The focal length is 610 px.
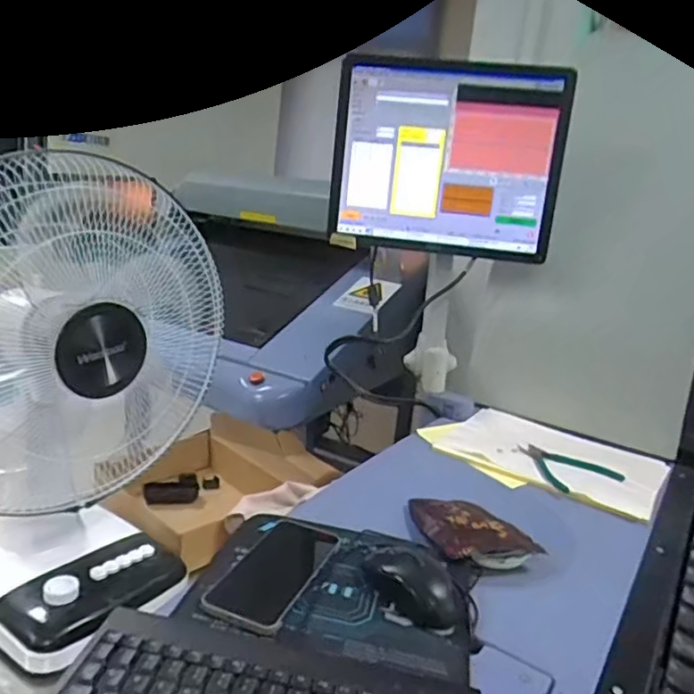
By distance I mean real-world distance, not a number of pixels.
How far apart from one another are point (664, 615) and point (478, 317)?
2.196 ft

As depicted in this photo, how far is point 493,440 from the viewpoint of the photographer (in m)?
0.967

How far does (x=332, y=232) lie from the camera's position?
40.88 inches

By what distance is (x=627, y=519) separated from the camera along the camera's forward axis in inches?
30.85

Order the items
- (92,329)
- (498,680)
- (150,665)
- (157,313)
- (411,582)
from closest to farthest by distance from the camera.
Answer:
(150,665) < (498,680) < (411,582) < (92,329) < (157,313)

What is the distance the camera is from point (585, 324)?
1.126 metres

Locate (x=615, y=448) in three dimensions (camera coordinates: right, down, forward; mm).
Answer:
(437, 165, 988)

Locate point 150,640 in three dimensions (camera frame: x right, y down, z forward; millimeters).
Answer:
(-152, 227, 469)

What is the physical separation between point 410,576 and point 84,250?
2.143 ft

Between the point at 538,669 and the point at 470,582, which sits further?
the point at 470,582

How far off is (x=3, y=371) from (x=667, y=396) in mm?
993

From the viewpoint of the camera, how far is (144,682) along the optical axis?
42.8 centimetres

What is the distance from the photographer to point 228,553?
24.41 inches

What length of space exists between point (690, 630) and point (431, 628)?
26.3 cm

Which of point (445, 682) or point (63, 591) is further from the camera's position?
point (63, 591)

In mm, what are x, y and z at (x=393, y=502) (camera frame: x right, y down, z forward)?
(63, 208, 808)

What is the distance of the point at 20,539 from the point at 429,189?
2.739 feet

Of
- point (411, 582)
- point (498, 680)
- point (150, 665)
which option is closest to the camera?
point (150, 665)

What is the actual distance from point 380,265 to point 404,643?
1.475m

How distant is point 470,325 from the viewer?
119.1 cm

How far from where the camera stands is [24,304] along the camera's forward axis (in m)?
0.804

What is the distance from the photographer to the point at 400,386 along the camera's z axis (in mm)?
1858

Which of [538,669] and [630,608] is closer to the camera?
[538,669]
